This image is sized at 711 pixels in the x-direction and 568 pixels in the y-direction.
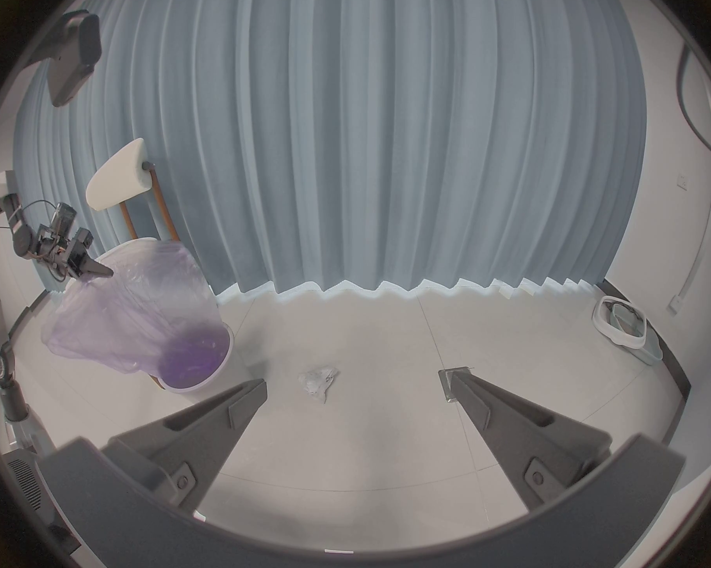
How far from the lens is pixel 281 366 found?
64.5 cm

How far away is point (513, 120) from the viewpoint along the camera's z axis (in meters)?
0.46

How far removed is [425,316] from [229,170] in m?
0.96

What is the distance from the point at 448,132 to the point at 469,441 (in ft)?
3.08

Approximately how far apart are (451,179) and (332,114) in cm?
47.0

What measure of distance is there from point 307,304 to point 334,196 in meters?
0.48

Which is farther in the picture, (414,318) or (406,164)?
(414,318)

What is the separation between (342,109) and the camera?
0.55 metres

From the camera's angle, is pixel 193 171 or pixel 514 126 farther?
pixel 193 171

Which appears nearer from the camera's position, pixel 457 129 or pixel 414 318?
pixel 457 129

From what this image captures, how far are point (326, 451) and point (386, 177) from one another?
2.782 feet

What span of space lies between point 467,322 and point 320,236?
67.6cm

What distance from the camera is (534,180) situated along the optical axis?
56.6 centimetres

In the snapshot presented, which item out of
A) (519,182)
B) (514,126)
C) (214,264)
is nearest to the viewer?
(514,126)

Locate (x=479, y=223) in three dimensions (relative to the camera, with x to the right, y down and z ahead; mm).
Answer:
(501, -246, 718)

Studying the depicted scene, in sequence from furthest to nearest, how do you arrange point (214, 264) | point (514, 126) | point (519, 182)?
point (214, 264), point (519, 182), point (514, 126)

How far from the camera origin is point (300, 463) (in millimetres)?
403

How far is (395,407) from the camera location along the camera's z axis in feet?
1.69

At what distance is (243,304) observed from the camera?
90.9cm

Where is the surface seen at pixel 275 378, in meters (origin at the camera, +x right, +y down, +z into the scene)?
(-0.267, 0.312, 0.609)

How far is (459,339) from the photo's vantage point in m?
0.68

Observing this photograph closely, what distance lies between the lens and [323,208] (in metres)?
0.71

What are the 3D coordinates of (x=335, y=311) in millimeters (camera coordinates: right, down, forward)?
(-83, 115, 852)
